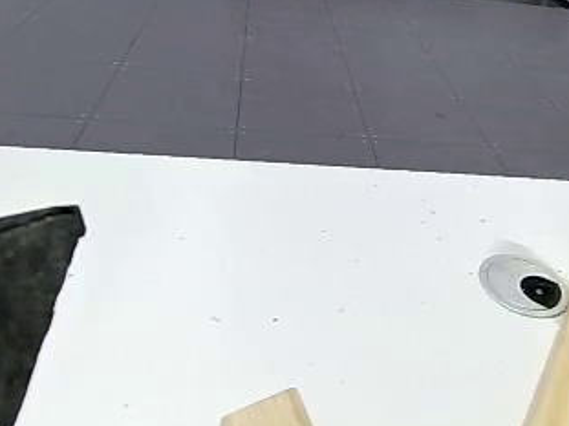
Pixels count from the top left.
**Please identify which of the spot at x=438, y=322 and the spot at x=405, y=403 is nearest the camera.**
The spot at x=405, y=403.

**How far off is the spot at x=357, y=251 from whoever took this picture?**
About 38.0 cm.

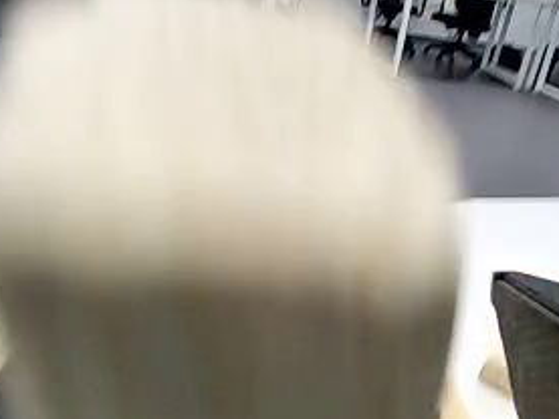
**How far off is the spot at x=192, y=329 from whoever took this picture?**
About 5.0 cm.

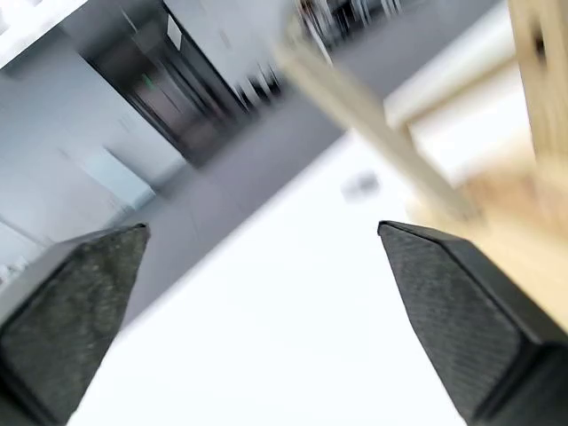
**How far off is the spot at x=118, y=281 from whoever took this picture?**
About 7.9 cm.

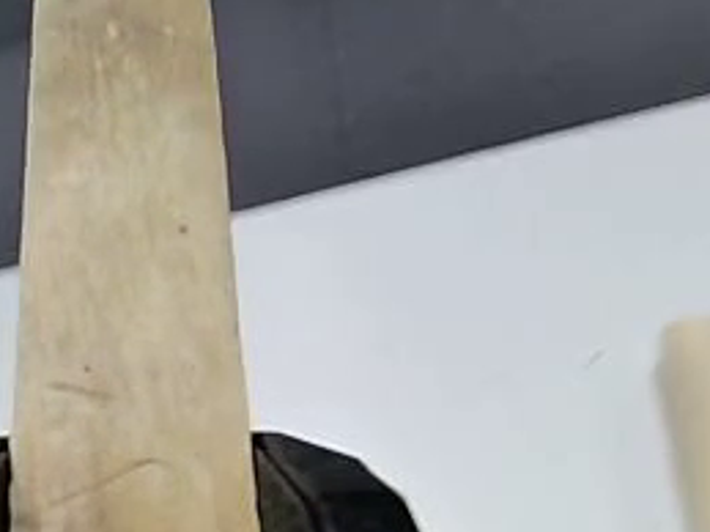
**How far off is the spot at x=672, y=494 from whoever took this picture?**
About 27.4 cm.

